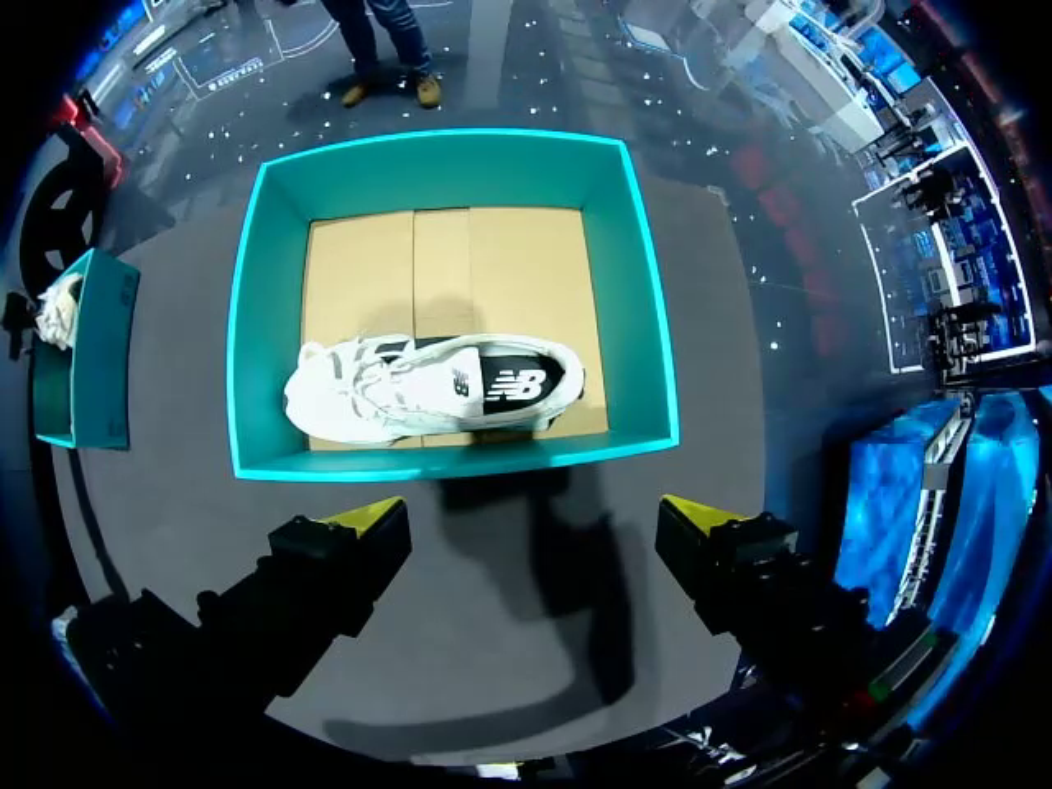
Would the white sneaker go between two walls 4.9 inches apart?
yes
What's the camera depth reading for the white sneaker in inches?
11 inches
